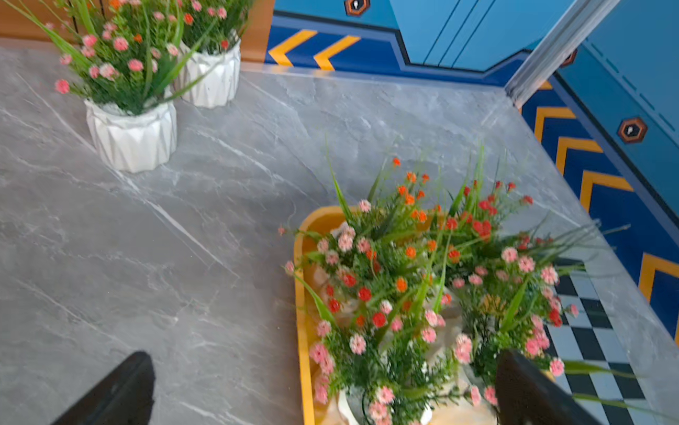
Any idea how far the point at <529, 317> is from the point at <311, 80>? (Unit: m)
0.457 m
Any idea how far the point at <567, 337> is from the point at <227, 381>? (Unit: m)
0.390 m
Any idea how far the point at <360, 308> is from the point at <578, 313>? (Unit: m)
0.366 m
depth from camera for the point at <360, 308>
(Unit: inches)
9.8 in
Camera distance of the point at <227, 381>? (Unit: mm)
339 mm
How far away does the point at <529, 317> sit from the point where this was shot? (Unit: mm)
291 mm
